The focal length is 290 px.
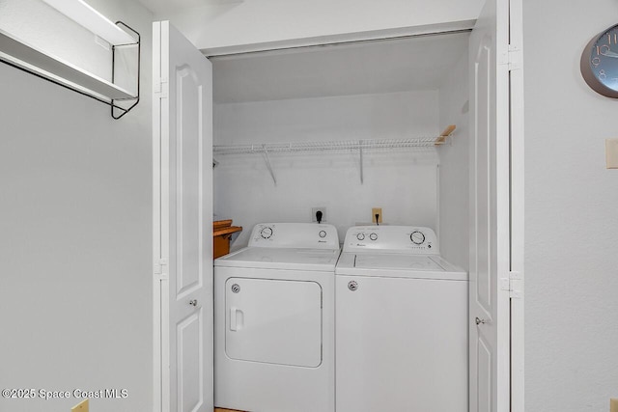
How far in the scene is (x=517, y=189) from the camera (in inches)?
41.7

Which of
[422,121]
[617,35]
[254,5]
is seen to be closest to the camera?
[617,35]

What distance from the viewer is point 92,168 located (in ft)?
4.29

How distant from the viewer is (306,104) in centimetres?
263

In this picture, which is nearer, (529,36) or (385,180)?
(529,36)

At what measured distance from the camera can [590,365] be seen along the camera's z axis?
44.4 inches

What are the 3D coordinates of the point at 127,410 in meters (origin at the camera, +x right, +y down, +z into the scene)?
(-0.91, 1.03, 1.46)

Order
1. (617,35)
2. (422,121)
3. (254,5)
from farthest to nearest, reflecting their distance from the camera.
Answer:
(422,121) > (254,5) > (617,35)

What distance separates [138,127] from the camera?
156cm

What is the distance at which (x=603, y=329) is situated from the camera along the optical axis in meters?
1.12

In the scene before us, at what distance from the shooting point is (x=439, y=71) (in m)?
2.09

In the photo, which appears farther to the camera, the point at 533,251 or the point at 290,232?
the point at 290,232

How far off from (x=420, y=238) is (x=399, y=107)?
1126 mm

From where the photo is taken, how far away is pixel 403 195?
97.8 inches

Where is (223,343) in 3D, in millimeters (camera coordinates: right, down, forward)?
(-536, 860, 1819)

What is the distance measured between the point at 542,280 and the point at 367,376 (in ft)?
3.42

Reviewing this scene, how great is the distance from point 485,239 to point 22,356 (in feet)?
5.99

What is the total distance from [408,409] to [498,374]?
76 centimetres

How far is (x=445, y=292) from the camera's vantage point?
158cm

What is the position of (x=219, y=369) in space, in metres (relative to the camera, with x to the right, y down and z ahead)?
(-0.56, 1.03, 1.83)

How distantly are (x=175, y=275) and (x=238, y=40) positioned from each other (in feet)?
4.18

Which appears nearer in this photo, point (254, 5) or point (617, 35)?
point (617, 35)

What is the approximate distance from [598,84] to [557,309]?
88 centimetres
